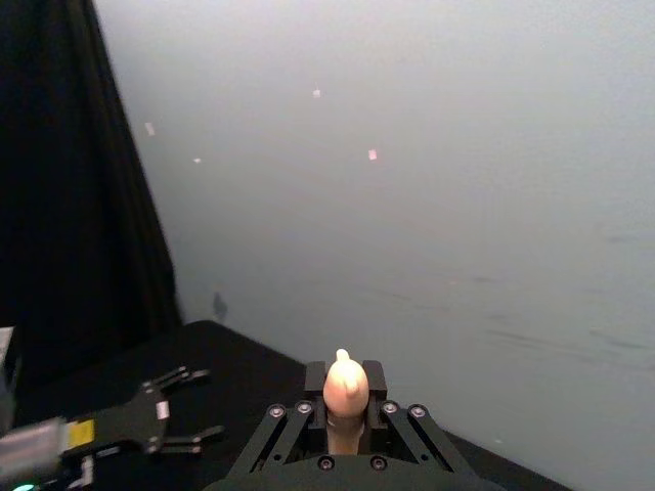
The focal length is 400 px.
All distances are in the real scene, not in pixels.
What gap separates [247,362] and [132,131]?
0.621 meters

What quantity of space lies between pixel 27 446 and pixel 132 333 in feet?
2.261

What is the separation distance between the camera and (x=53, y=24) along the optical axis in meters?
0.852

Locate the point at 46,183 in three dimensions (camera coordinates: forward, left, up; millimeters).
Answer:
(868, 606, 136)

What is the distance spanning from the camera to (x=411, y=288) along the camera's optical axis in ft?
1.659

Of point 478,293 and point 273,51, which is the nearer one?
point 478,293

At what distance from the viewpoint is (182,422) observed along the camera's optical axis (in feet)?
2.010

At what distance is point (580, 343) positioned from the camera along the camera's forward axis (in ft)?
1.243

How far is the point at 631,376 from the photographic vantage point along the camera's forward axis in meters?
0.357

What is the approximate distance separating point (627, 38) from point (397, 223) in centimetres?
27.0

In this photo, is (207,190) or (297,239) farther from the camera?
(207,190)

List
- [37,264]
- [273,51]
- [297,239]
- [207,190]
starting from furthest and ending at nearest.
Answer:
[37,264]
[207,190]
[297,239]
[273,51]

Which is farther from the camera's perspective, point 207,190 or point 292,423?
point 207,190

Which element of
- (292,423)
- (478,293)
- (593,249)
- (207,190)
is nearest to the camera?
(292,423)

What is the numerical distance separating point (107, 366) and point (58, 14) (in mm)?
752

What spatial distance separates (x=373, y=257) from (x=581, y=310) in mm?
244

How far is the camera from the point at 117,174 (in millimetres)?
935

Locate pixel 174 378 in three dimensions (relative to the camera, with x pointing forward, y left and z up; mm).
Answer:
(463, 174, -154)

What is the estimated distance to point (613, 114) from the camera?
1.018 feet

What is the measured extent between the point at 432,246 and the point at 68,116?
2.831 ft

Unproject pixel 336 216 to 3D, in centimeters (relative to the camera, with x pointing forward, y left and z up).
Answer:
(56.2, -1.5, 4.1)

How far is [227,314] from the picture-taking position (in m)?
0.888

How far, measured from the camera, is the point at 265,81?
22.88 inches
